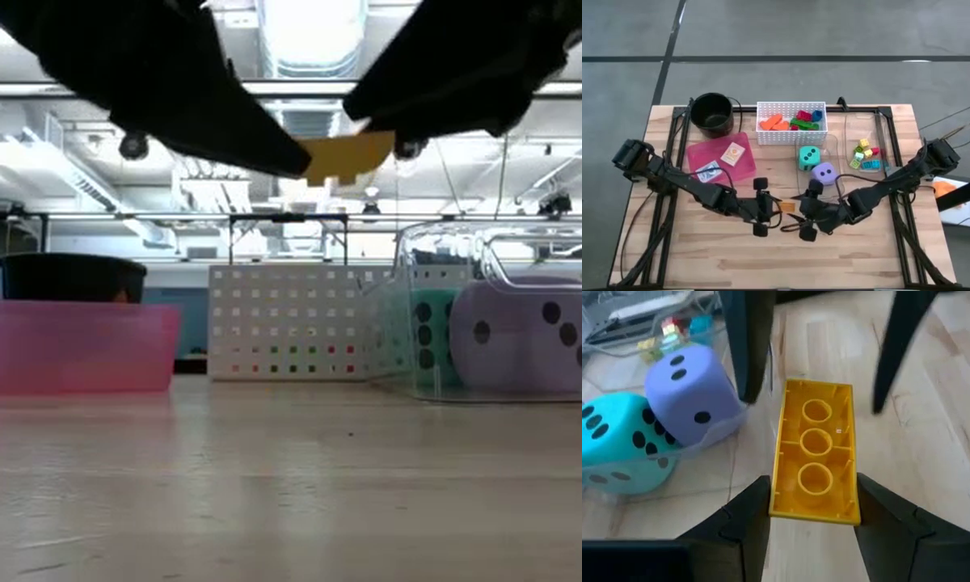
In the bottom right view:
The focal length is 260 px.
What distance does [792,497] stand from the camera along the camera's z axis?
0.311 feet

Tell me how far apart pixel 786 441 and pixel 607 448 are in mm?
201

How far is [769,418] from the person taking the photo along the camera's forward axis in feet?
1.02

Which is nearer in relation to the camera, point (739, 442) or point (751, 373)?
point (751, 373)

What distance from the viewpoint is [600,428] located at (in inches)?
9.69

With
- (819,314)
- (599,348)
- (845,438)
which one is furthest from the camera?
(599,348)

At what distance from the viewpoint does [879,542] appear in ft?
0.24

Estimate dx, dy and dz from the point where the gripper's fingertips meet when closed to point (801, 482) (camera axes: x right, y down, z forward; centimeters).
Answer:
(-0.5, -0.3, -1.0)

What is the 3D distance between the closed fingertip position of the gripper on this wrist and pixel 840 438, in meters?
0.02

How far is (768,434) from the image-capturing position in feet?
0.97

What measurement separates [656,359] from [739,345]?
39.0cm

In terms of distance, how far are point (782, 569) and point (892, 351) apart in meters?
0.18

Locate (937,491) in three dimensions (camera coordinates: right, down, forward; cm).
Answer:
(13.4, 4.5, 21.0)

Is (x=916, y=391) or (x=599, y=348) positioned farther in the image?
(x=599, y=348)

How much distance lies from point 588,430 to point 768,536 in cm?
23.7

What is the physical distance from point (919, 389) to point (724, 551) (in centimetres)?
29.1

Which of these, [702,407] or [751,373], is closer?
[751,373]

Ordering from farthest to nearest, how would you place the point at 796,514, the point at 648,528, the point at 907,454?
the point at 648,528 > the point at 907,454 > the point at 796,514

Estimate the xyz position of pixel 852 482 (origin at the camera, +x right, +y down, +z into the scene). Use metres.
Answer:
(0.028, 0.017, 0.096)

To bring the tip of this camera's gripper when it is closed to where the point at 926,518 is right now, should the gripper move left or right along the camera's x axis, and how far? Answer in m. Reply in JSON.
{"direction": "right", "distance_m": 0.024}

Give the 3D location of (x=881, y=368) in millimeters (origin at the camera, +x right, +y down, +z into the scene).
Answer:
(39, -25, 95)

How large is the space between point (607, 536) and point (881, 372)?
306mm

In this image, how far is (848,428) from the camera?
109 mm

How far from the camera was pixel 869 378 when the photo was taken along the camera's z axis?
0.31m

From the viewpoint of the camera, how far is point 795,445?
104 millimetres

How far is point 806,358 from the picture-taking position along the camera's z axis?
0.36m

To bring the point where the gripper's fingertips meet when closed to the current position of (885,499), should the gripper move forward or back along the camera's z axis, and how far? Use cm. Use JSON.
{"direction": "back", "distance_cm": 3.1}
